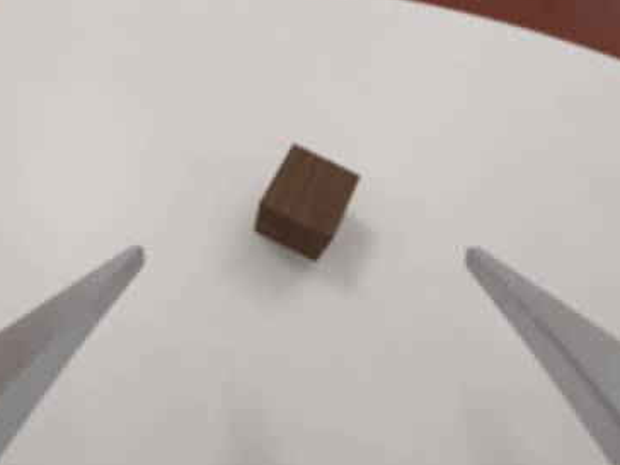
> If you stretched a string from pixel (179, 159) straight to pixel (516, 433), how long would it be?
9.1 inches
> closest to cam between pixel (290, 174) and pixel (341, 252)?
pixel (290, 174)
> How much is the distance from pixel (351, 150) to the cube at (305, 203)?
2.7 inches
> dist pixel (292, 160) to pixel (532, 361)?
6.7 inches
